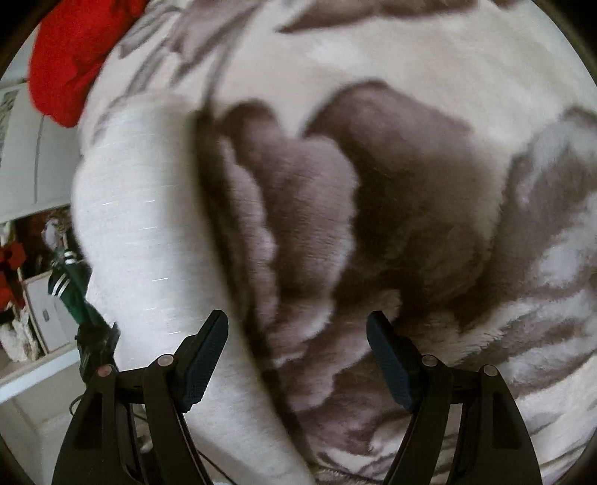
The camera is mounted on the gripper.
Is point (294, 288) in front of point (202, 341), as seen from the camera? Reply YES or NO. NO
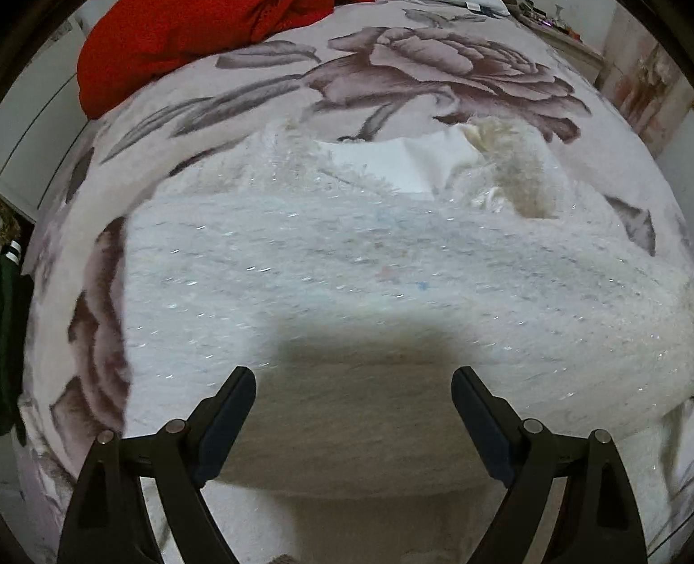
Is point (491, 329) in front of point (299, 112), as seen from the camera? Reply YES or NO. YES
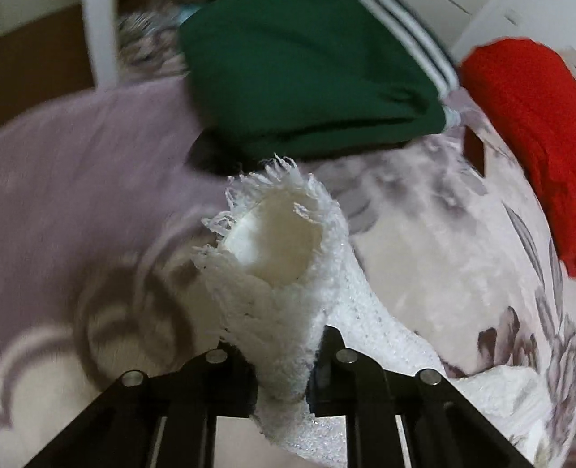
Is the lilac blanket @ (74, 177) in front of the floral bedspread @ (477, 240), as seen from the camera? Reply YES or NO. YES
